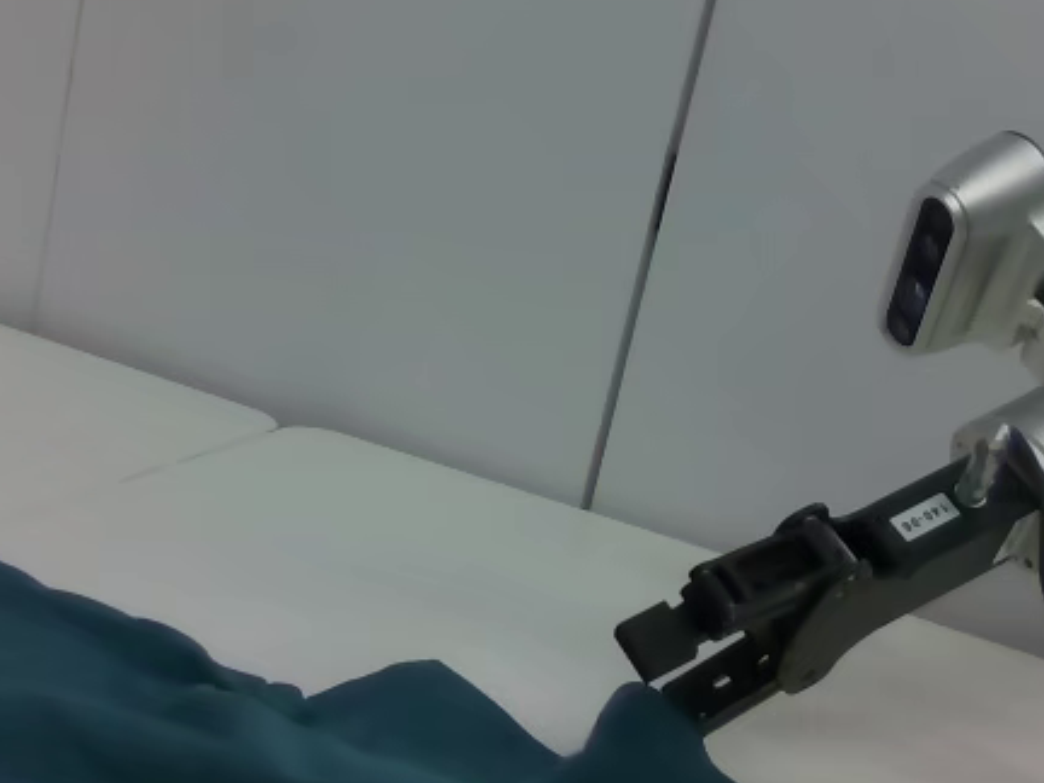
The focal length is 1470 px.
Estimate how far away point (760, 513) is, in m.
0.82
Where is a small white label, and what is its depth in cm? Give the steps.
Location: (936, 511)
Opposite edges: (898, 530), (954, 502)
Apparent span = sqrt((954 - 898)^2 + (530 - 502)^2) = 63 px
True span: about 2.3 cm
Distance from the camera = focal length * true span / apparent span = 1470 * 2.3 / 63 = 53.7 cm
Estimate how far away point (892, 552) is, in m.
0.52
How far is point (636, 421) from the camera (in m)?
0.84
